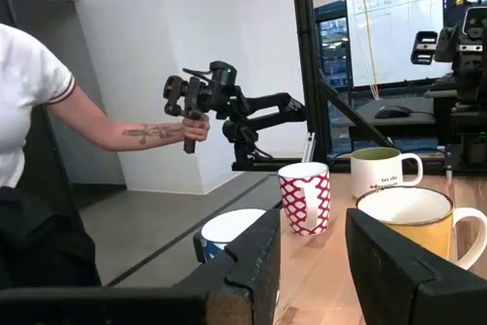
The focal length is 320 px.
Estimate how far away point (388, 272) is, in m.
0.072
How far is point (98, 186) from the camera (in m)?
4.043
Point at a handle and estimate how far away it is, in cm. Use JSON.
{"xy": [464, 213], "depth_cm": 31.4}
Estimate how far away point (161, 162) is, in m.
3.435
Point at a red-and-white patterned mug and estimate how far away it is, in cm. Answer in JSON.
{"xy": [306, 199], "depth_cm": 47.8}
